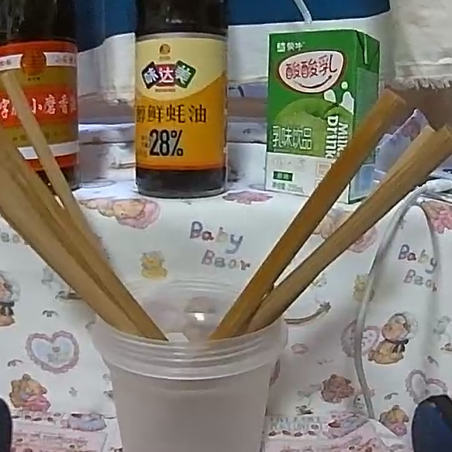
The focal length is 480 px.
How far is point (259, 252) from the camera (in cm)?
27.8
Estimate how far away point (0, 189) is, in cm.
16.9
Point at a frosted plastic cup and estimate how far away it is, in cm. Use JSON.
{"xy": [188, 395], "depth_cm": 20.3}
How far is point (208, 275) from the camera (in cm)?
28.2
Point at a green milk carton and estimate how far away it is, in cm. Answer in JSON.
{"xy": [322, 74], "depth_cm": 27.2}
